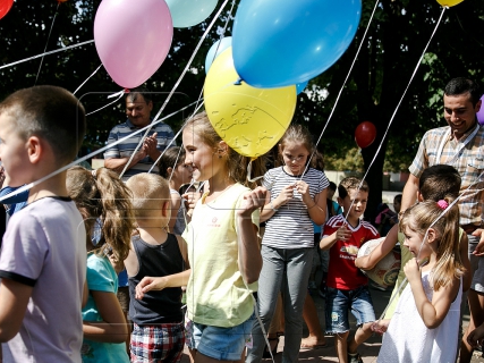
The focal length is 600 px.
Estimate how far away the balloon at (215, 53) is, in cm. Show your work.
Edge pixels: (231, 37), (204, 67)
True span ≈ 26.2 cm
Span in the image = √((231 − 204)² + (67 − 37)²) = 40 px
Depth = focal length × true span ÷ span in the image = 600 × 26.2 ÷ 40 = 393.0 cm
